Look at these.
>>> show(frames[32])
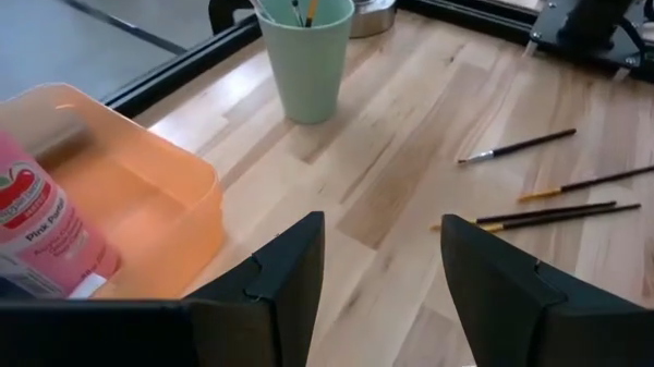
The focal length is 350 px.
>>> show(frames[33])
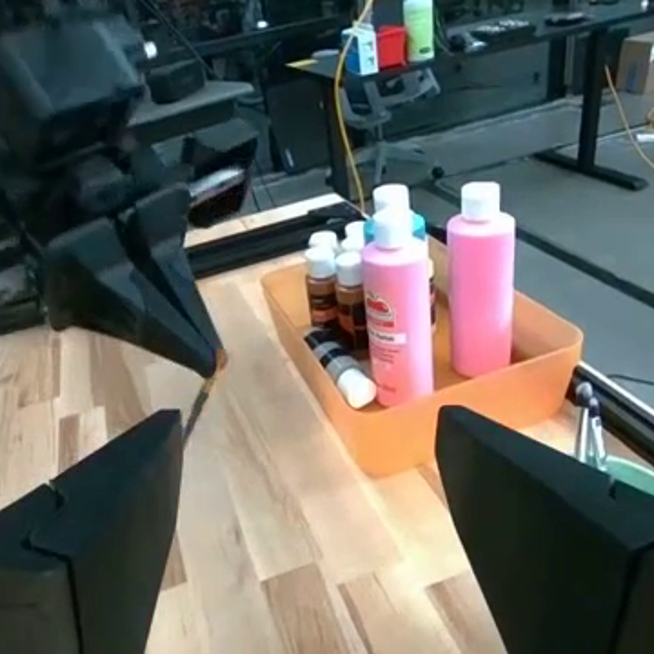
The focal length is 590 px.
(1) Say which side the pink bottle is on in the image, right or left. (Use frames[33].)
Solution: right
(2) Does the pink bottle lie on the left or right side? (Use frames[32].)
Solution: left
